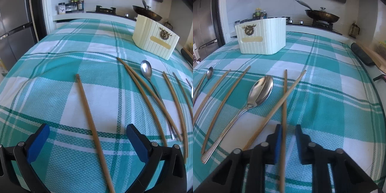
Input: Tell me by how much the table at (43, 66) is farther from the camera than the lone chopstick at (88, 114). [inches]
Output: 1.7
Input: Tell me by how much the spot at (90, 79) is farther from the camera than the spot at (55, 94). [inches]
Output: 0.9
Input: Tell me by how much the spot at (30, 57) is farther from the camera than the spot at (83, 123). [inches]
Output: 2.9
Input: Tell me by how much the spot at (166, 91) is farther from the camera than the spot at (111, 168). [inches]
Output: 3.3
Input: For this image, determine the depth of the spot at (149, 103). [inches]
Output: 5.5
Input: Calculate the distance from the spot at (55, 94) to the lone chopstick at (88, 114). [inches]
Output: 2.4
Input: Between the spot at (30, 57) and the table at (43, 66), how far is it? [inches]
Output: 3.3
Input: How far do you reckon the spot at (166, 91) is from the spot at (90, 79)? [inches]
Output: 6.9
